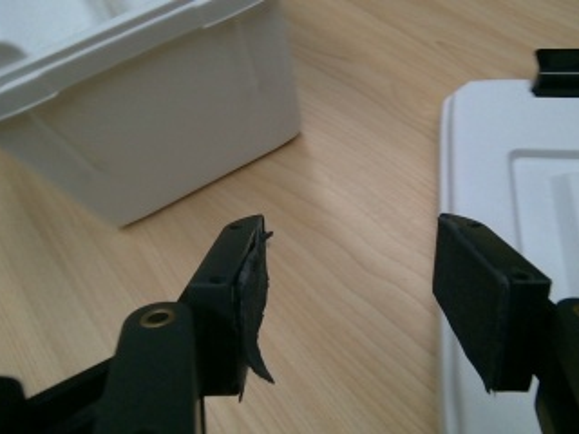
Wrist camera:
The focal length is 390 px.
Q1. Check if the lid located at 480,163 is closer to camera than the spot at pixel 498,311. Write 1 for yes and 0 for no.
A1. 0

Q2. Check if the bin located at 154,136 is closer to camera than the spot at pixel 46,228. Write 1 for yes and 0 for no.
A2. 1

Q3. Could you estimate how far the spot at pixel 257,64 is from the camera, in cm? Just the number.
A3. 22.3

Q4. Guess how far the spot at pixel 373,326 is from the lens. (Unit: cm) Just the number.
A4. 22.1

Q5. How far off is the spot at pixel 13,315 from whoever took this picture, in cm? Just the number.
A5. 26.8

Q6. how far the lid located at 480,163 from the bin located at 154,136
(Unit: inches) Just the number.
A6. 7.5

